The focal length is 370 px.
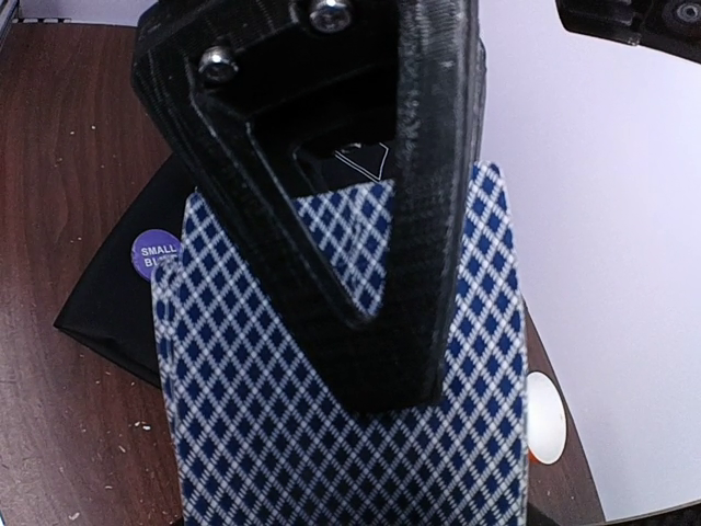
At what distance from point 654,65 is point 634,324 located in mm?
404

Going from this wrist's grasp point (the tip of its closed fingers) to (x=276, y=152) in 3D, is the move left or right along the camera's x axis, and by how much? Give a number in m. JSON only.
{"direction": "left", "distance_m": 0.019}

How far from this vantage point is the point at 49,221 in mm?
222

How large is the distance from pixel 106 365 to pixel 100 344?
1.6 centimetres

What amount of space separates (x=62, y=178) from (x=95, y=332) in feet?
0.470

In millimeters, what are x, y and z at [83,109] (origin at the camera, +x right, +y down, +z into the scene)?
(-267, -149, 277)

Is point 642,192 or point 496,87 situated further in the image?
point 496,87

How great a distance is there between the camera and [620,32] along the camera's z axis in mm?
70

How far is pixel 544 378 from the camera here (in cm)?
41.8

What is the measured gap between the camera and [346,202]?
0.068 meters

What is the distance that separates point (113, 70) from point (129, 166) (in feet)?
0.471

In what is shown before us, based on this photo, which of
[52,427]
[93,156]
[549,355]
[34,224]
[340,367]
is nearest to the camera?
[340,367]

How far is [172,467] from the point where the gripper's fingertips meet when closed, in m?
0.189

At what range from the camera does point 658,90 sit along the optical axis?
1.266ft

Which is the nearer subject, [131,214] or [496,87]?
[131,214]

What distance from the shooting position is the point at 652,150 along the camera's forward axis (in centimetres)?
41.4

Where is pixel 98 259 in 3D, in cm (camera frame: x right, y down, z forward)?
(-19.0, -0.1, 22.9)

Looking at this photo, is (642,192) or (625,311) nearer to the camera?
(642,192)

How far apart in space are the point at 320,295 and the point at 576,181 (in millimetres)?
591

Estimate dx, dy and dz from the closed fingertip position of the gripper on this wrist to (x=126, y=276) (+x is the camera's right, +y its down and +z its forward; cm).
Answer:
(-17.0, -4.3, 14.7)

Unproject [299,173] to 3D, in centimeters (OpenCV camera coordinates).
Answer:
(-1.2, -1.9, 8.1)

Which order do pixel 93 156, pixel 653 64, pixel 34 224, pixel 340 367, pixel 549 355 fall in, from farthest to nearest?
pixel 549 355
pixel 653 64
pixel 93 156
pixel 34 224
pixel 340 367

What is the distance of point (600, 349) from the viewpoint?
50.2 centimetres

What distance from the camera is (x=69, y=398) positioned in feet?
0.604

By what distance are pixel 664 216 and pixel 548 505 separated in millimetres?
449

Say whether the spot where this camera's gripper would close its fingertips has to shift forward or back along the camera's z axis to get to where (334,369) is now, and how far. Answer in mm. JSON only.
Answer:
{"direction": "back", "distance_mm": 31}

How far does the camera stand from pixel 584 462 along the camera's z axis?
0.497 m
